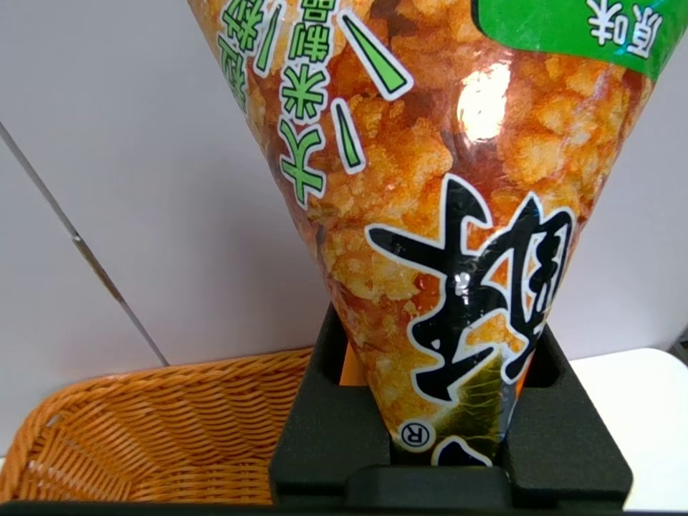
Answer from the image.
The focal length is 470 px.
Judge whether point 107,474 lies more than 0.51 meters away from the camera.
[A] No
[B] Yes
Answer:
A
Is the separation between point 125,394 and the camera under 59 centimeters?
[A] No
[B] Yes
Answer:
B
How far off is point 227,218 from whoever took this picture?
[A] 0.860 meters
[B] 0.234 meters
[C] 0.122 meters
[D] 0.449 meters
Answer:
B
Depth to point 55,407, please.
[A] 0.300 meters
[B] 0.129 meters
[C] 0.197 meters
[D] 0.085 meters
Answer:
A
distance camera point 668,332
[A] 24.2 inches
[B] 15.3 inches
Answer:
B
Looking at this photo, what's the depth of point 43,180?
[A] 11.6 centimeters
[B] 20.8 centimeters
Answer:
B
